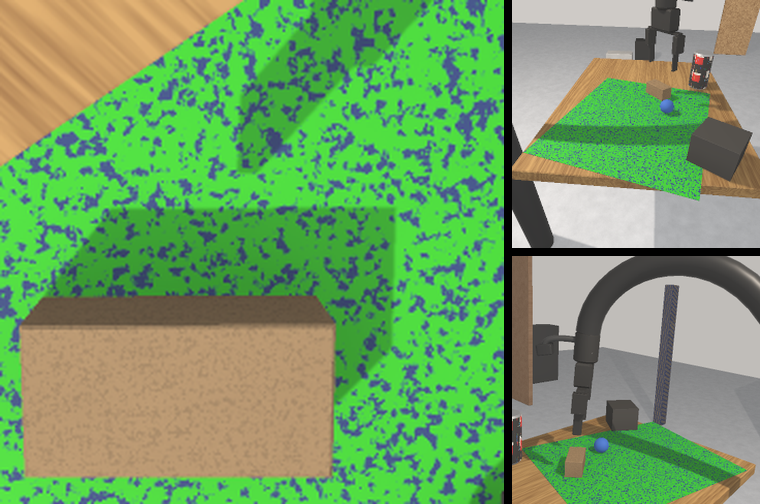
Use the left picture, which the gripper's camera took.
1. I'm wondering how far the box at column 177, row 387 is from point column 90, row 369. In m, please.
About 0.022 m
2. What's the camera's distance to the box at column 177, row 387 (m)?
About 0.236 m
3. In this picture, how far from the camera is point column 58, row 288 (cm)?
About 26.9 cm
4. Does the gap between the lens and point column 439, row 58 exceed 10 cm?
Yes
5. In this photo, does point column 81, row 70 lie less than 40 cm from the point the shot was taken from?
Yes
